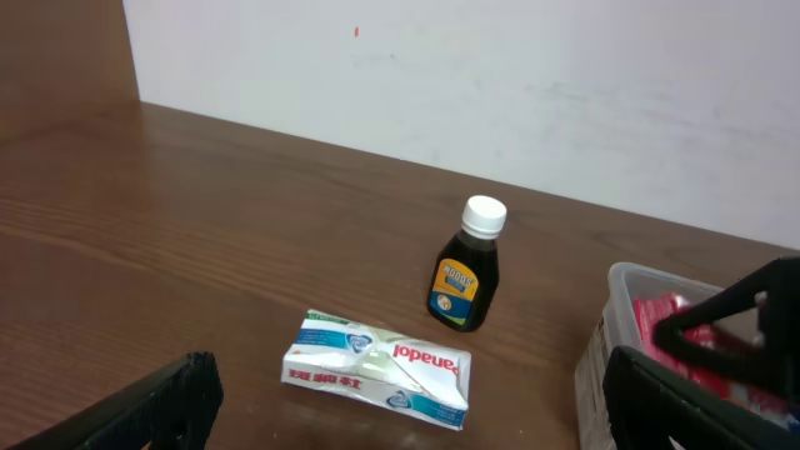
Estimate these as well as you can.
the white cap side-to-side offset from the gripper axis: 5.6 centimeters right
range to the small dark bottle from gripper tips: 22.5 centimeters
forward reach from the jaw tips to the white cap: 19.2 centimeters
